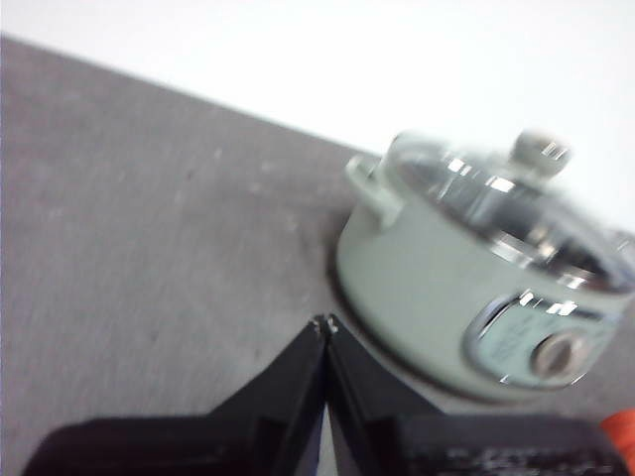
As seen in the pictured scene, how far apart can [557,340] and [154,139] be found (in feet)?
1.599

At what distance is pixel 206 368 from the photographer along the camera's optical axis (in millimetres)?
309

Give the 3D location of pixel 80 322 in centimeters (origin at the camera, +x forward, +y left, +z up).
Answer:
(30.4, 16.3, -5.7)

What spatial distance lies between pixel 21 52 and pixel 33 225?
41.3 cm

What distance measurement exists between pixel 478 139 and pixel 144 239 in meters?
0.677

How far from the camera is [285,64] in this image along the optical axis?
733 mm

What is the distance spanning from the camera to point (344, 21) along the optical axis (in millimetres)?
706

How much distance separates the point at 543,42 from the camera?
29.88 inches

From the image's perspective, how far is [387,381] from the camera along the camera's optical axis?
0.091 m

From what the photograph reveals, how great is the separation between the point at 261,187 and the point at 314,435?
469 millimetres

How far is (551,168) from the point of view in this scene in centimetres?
35.9

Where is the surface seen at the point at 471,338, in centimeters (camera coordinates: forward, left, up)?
(33.8, -11.0, -7.5)

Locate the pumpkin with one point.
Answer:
[621,428]

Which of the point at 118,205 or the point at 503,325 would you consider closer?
the point at 503,325

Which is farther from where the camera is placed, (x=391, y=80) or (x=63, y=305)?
(x=391, y=80)

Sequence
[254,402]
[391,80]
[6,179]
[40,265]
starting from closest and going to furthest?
[254,402], [40,265], [6,179], [391,80]

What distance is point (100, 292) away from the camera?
0.331m

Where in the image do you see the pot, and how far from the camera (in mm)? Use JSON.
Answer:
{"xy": [467, 289], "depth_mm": 328}

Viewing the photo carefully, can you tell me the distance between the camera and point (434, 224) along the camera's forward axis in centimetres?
33.8
